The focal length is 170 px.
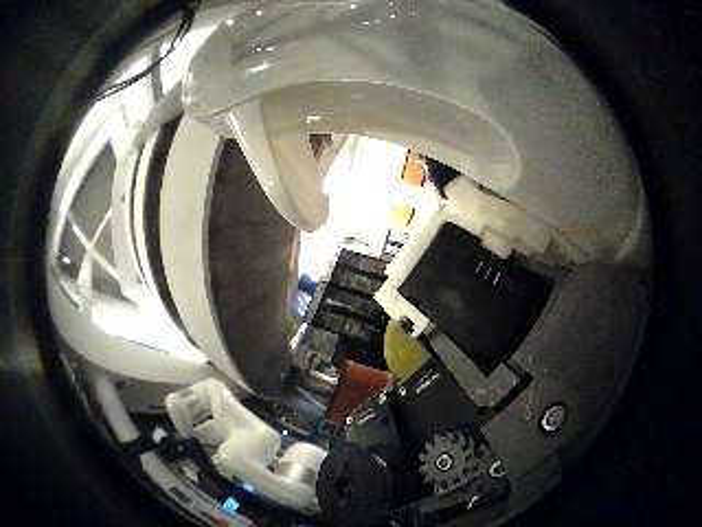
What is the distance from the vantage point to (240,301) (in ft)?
6.234

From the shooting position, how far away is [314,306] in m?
3.215

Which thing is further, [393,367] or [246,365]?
[246,365]

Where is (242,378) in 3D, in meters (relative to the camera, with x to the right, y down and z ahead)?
(-1.867, 2.093, 2.189)

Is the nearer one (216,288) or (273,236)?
(216,288)

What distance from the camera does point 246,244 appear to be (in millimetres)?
1790

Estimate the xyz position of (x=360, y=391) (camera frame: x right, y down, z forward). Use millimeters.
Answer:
(189, 2080, 2179)

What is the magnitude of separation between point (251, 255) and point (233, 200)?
0.737m

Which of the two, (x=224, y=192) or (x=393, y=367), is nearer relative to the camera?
(x=393, y=367)

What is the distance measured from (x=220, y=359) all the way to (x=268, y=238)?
2244 millimetres

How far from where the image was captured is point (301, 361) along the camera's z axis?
4058 mm

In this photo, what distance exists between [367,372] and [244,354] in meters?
2.001

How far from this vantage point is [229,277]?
5.416 ft

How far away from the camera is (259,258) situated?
2077 mm

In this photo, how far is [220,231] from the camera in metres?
1.392

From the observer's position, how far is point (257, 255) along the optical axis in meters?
2.026

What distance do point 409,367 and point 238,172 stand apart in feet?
6.665

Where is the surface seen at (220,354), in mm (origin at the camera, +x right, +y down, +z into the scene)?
(-2016, 1495, 1962)

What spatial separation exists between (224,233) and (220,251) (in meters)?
0.188

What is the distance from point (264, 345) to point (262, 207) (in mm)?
2390

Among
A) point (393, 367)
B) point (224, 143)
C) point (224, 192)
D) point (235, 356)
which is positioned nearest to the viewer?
point (393, 367)

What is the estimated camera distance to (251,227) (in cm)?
177.3

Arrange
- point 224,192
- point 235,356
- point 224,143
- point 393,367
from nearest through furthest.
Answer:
point 393,367
point 224,143
point 224,192
point 235,356
